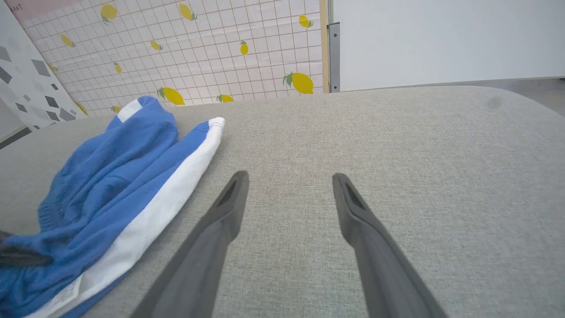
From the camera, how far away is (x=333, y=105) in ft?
1.087

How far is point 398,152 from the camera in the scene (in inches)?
8.70

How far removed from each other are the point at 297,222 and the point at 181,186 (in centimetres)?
11.0

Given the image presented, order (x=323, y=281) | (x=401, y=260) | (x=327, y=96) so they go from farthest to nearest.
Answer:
(x=327, y=96) → (x=323, y=281) → (x=401, y=260)

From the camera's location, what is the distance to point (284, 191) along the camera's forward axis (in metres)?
0.200

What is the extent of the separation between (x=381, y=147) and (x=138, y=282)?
0.811 ft

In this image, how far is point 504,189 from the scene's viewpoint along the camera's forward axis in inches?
6.82

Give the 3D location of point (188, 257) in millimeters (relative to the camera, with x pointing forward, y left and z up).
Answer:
(62, 27, -29)

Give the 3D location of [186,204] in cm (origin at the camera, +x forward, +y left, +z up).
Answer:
(20.6, 9.1, -4.4)

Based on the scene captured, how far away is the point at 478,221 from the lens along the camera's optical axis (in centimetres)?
15.7

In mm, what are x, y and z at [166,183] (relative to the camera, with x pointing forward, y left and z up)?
(196, 105, -23)

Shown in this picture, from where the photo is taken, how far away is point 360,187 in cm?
19.2

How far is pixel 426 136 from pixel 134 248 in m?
0.296

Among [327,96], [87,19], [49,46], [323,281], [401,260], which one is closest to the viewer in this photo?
[401,260]

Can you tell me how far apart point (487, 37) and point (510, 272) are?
1095mm

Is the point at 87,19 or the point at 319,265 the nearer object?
the point at 319,265

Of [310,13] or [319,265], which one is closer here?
[319,265]

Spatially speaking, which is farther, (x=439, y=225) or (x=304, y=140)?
(x=304, y=140)

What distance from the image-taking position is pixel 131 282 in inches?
6.25

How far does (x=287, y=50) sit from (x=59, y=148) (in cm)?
69.5

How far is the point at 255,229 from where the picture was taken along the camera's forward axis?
175 millimetres

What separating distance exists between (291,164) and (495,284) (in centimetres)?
17.3

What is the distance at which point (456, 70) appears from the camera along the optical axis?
906 mm
